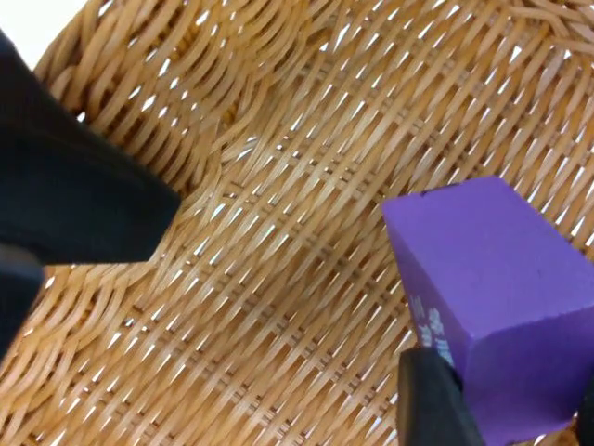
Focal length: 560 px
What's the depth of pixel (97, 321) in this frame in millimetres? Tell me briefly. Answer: The depth is 170 mm.
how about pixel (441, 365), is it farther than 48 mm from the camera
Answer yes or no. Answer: yes
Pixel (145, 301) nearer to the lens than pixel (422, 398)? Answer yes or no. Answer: no
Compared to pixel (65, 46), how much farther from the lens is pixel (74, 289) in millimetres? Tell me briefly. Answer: It's 25 mm deeper.
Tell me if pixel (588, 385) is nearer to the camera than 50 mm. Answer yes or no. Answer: no
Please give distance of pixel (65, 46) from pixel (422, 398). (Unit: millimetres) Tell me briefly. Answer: approx 114 mm
